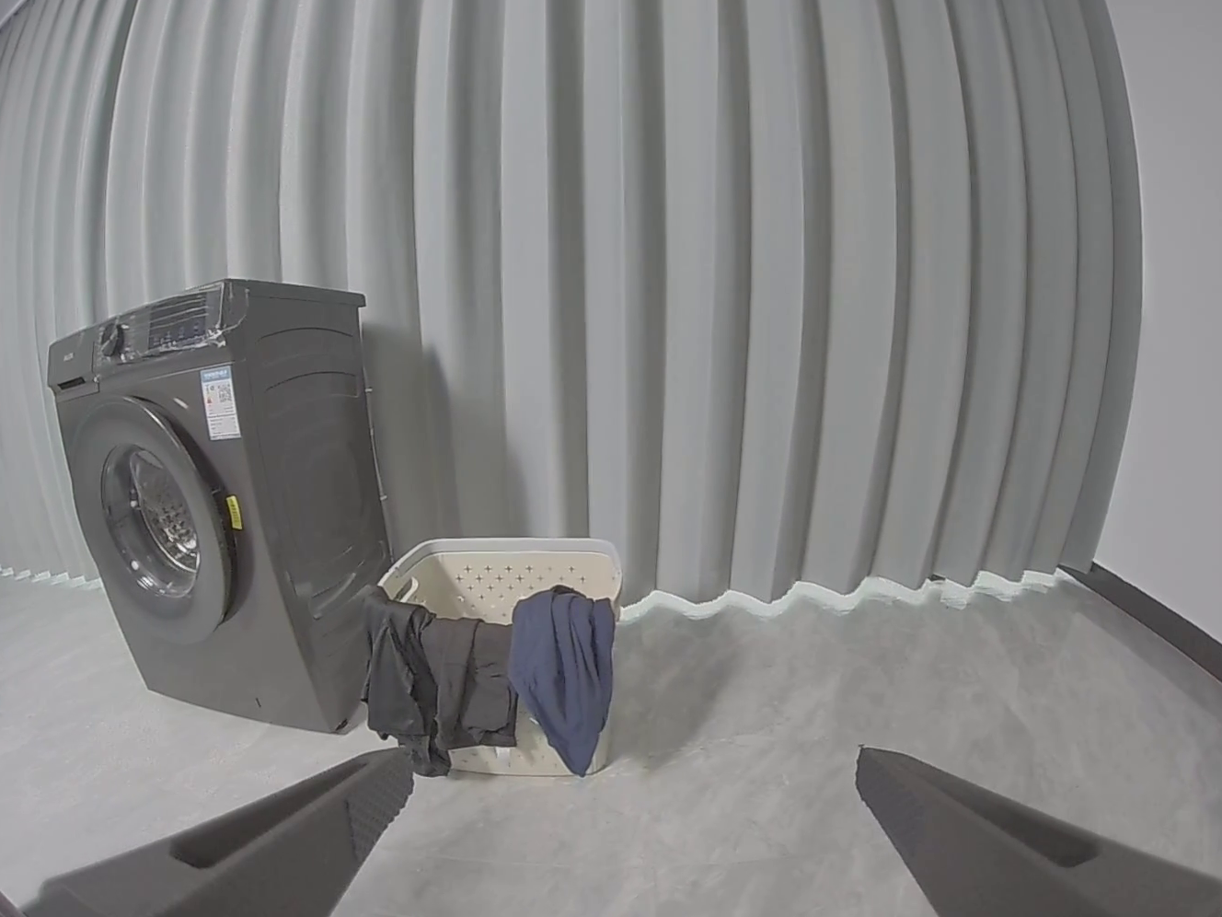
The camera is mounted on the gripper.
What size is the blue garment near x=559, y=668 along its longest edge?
8.9 inches
